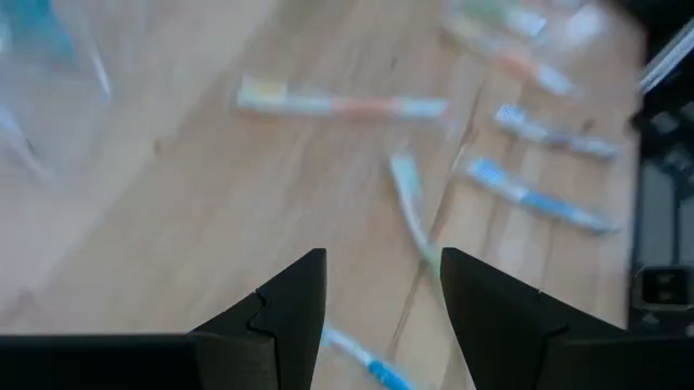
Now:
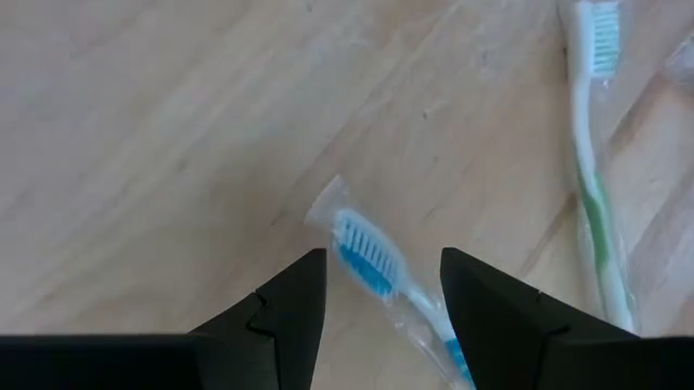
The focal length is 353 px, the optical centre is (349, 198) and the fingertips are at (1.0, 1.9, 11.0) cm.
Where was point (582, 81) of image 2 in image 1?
[403, 198]
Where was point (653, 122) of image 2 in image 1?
[456, 206]
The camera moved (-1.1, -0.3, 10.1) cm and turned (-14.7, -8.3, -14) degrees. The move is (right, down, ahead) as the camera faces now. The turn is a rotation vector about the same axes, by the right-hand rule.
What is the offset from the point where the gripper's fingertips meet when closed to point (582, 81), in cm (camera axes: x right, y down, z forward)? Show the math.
Match in image 1: (403, 198)
Lens distortion: small
Corrected for the turn = (403, 198) rotated by (14.7, 8.3, 14) degrees = (469, 125)
Disparity in x = 469 - 582 = -113 px
Pixels from centre = 469 - 349 = 120 px
Depth = (focal length * move right - pixels from centre * move ahead) / disparity = (353 * (-1.1) - 120 * 10.1) / (-113) = (-388.3 - 1212) / (-113) = -1600.3 / (-113) = 14.2 cm
Right of the camera: about 9.5 cm
Down from the camera: about -4.8 cm
From the fingertips = (right, down, depth) - fingertips = (9.5, -4.8, 14.2) - (1.0, 1.9, 11.0) = (8.5, -6.7, 3.2) cm
Would the fingertips close on that exact spot? no
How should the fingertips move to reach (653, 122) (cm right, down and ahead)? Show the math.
Match in image 1: (456, 206)
Lens distortion: small
Corrected for the turn = (456, 206) rotated by (14.7, 8.3, 14) degrees = (523, 147)
Disparity in x = 523 - 653 = -130 px
Pixels from centre = 523 - 349 = 174 px
Depth = (focal length * move right - pixels from centre * move ahead) / disparity = (353 * (-1.1) - 174 * 10.1) / (-130) = (-388.3 - 1757.4) / (-130) = -2145.7 / (-130) = 16.5 cm
Right of the camera: about 14.4 cm
Down from the camera: about -3.6 cm
From the fingertips = (right, down, depth) - fingertips = (14.4, -3.6, 16.5) - (1.0, 1.9, 11.0) = (13.4, -5.5, 5.5) cm
Would the fingertips close on that exact spot? no
